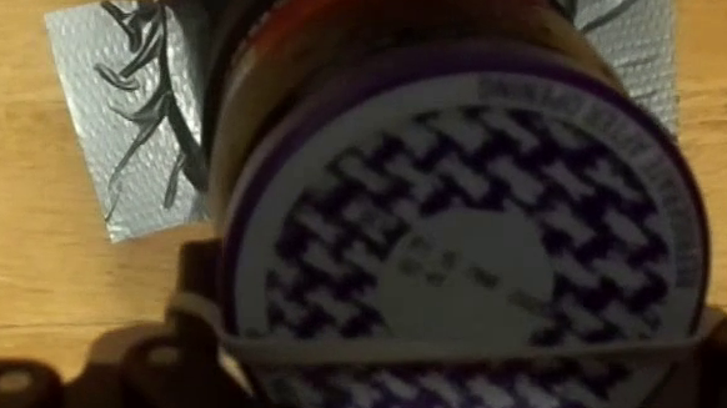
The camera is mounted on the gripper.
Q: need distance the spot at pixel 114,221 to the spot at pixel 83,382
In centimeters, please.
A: 15.6
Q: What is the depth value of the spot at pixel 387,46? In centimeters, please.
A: 12.7
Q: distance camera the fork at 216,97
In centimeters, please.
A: no fork visible
